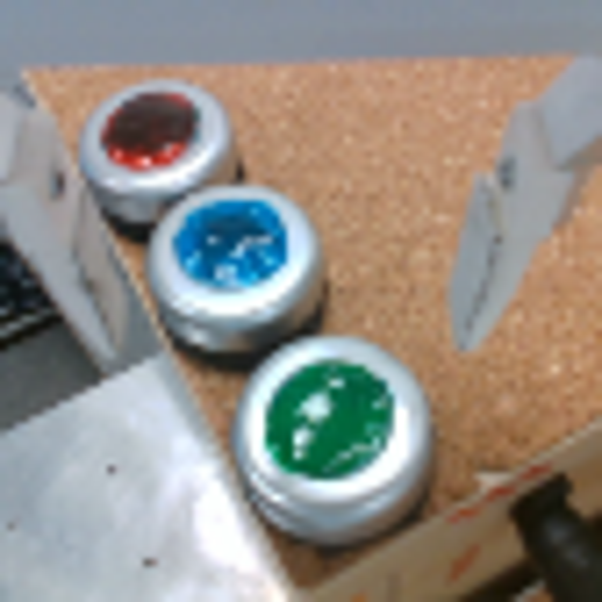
Estimate the camera's range to the spot at (x=247, y=426).
247 millimetres.
What distance is the spot at (x=569, y=225) from the camera at?
323 millimetres.
Could you check which is nearer to the camera, the spot at (x=361, y=505) or the spot at (x=490, y=82)?
The spot at (x=361, y=505).
From where this photo was taken, how far away is the spot at (x=68, y=433)?
768 millimetres.
Check whether the spot at (x=390, y=505) lies at a greater depth than the spot at (x=161, y=139). Reply YES or NO.
NO.
The spot at (x=247, y=426) to the spot at (x=490, y=82), how far?
224 millimetres.
